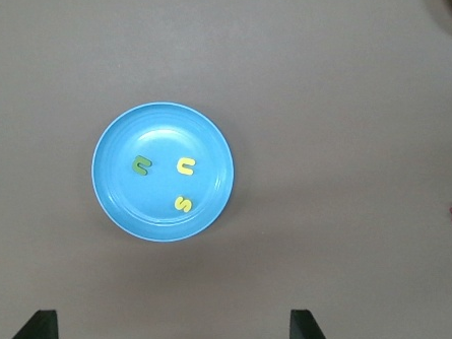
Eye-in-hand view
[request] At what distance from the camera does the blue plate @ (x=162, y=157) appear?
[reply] About 57 cm.
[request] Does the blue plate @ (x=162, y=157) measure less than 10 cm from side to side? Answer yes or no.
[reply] no
